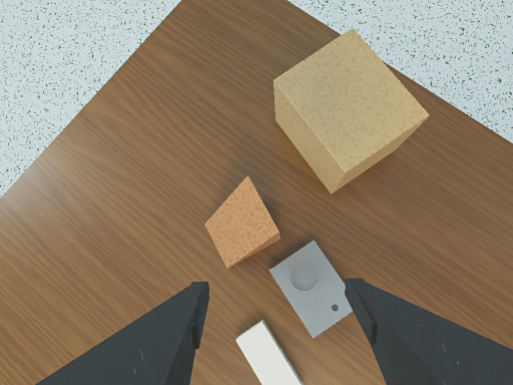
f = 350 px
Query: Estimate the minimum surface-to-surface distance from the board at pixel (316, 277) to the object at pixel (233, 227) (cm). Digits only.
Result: 1.7
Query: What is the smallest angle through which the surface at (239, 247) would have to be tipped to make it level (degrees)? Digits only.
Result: 54
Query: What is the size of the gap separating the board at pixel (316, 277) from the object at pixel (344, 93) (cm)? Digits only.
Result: 4.4
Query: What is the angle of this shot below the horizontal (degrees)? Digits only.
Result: 78
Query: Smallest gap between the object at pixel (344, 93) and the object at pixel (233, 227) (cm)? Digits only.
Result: 5.6
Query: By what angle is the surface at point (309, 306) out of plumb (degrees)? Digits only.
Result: 90
